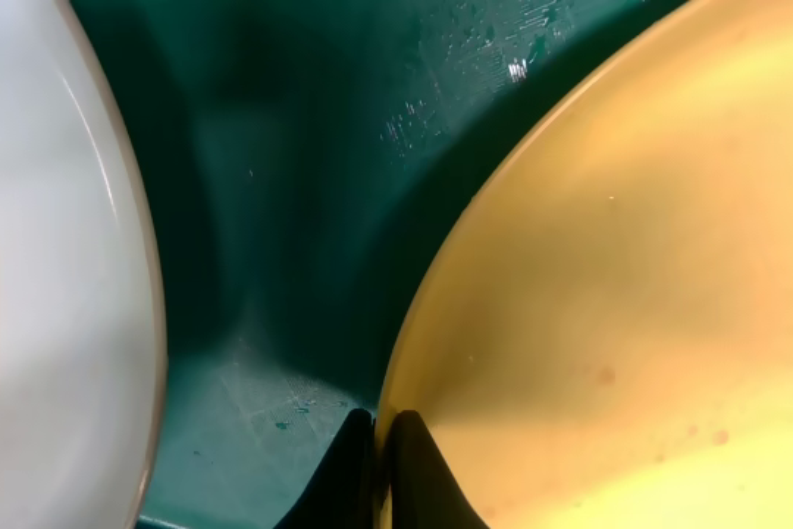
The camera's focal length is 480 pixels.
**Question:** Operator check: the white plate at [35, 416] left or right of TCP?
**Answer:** left

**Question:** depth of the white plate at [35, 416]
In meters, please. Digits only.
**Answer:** 0.090

